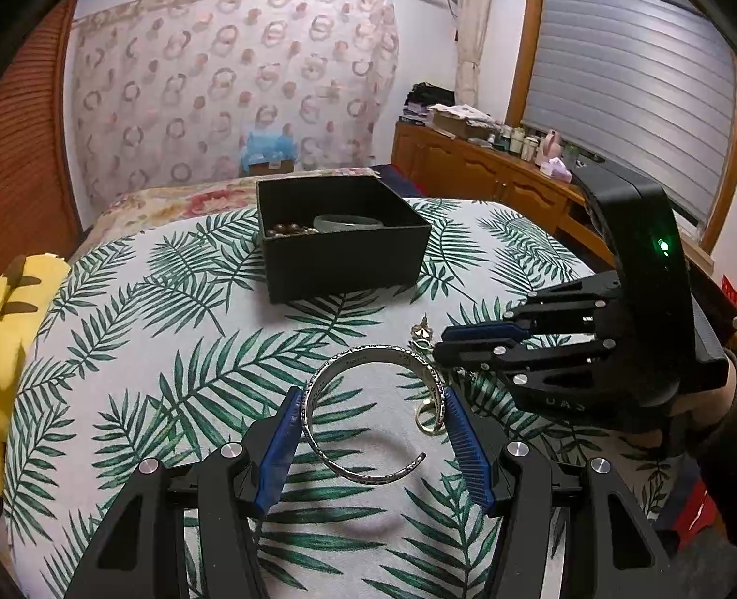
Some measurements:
Is the surface at (428, 201) at a shallower depth than the surface at (239, 97)? Yes or no?
Yes.
Depth-wise, the surface at (569, 319) or the surface at (185, 225): which comes first?
The surface at (569, 319).
i need the depth for the surface at (268, 396)
(Unit: centimeters) No need to be exact.
16 centimetres.
Can you see whether the surface at (399, 215) or the surface at (348, 403) is farther from the camera?
The surface at (399, 215).
